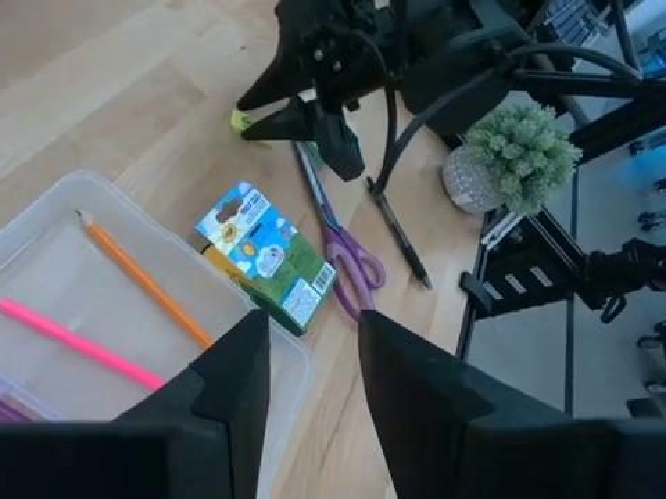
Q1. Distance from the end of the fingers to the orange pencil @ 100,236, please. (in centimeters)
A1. About 23.6 cm

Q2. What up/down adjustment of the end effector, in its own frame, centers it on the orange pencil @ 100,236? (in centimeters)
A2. Down: 3.8 cm

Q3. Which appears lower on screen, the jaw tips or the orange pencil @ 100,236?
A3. The jaw tips

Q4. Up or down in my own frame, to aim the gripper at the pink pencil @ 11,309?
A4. Down

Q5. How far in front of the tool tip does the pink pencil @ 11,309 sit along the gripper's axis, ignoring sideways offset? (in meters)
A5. About 0.132 m

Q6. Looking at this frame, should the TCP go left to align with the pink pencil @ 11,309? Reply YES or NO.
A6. YES

